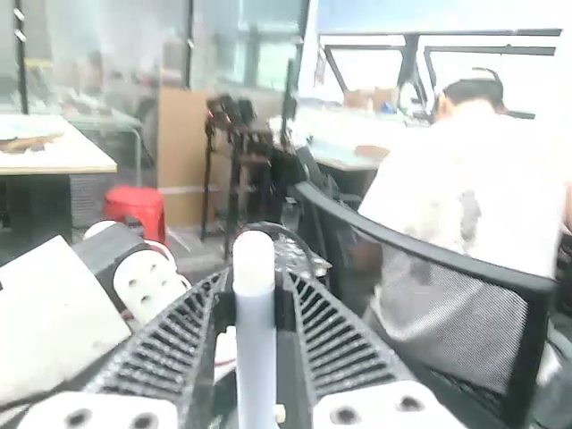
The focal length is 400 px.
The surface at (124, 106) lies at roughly two hundred twenty centimetres from the camera.
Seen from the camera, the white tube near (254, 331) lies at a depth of twelve centimetres.
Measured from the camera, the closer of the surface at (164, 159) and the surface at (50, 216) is the surface at (50, 216).
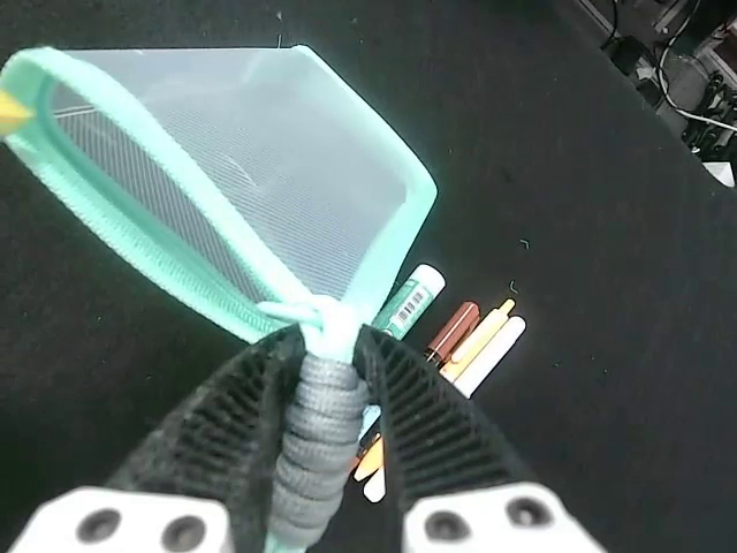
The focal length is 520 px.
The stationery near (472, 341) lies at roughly thirty-one centimetres from the camera.
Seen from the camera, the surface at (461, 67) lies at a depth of thirty-seven centimetres.
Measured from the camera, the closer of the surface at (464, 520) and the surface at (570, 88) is the surface at (464, 520).
